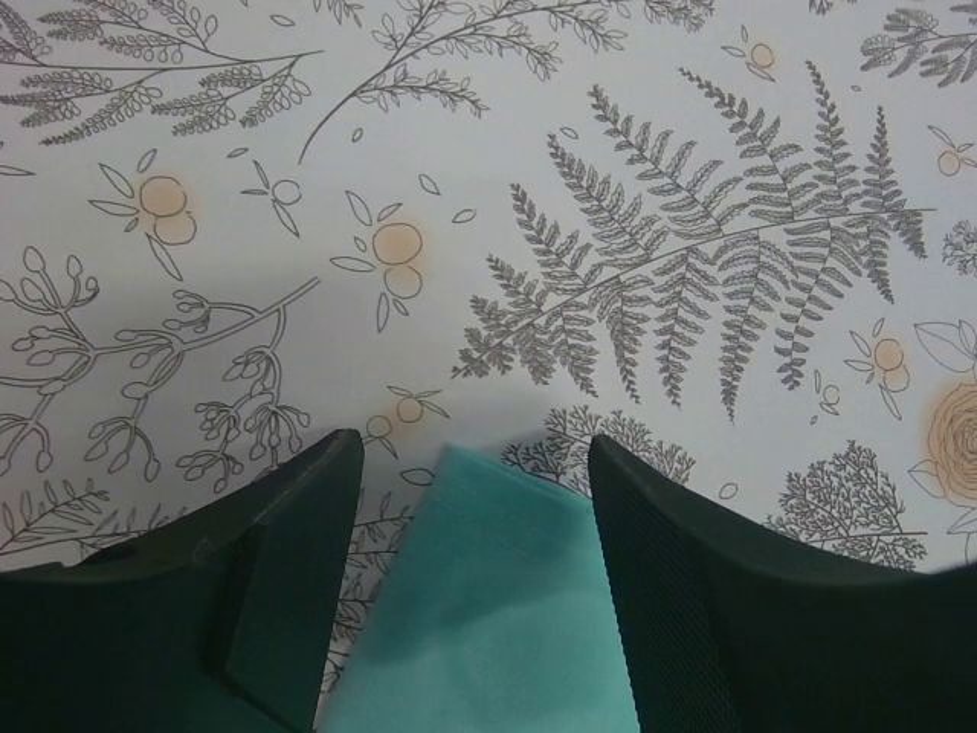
Operator: Moving the teal cloth located at [490, 634] toward the orange rose: is that a move to the left or to the right in this view?
Robot: Right.
Operator: Picture the gripper moving 5 cm forward the way it points: would its fingertips end up short of the orange rose?
Robot: No.
Operator: To get the orange rose to the teal cloth located at [490, 634], which way does it have to go in the frame: down or up?
Robot: Down.
